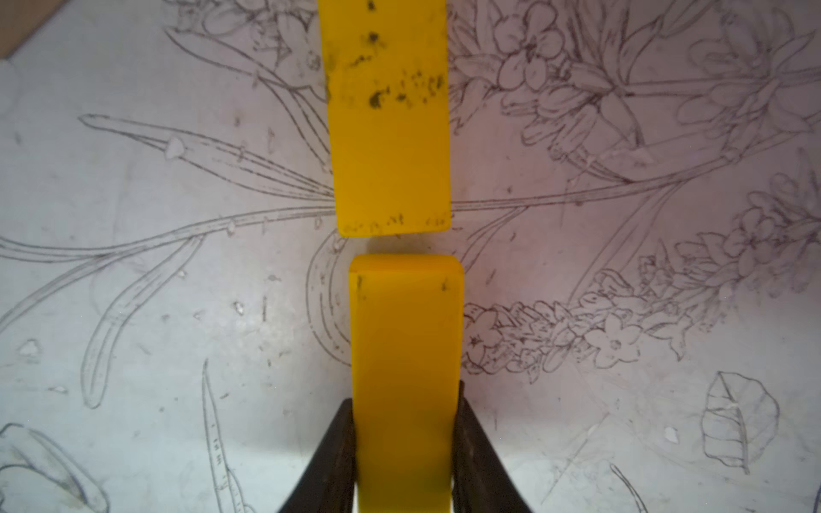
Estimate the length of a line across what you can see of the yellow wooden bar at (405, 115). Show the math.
Real span ≈ 2.9 cm
Edges: (329, 118), (448, 114)
Span in pixels = √((448 − 329)² + (118 − 114)²) = 119 px
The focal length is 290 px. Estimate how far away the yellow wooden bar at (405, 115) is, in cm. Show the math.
Distance = focal length × real span ÷ span in pixels = 290 × 2.9 ÷ 119 = 7.1 cm
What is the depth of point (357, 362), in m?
0.078
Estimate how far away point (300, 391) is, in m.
0.098
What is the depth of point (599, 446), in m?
0.112
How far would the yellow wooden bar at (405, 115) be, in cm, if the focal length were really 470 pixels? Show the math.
Distance = focal length × real span ÷ span in pixels = 470 × 2.9 ÷ 119 = 11.5 cm
